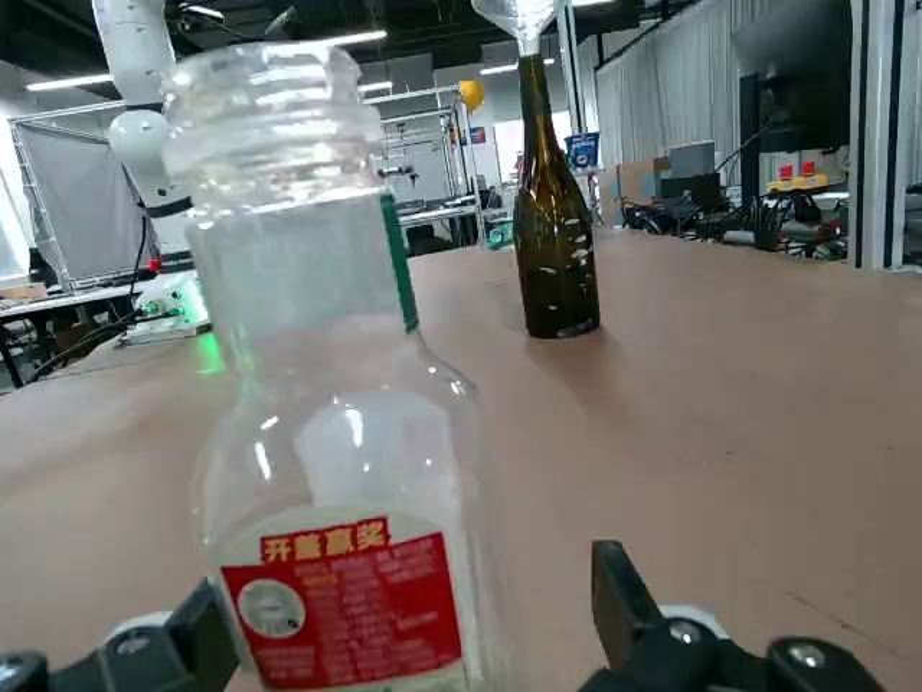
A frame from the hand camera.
Q1. How big is the gap between the gripper tips and the red-and-white label? Tell me briefly.
A1. About 5.7 cm from the red-and-white label.

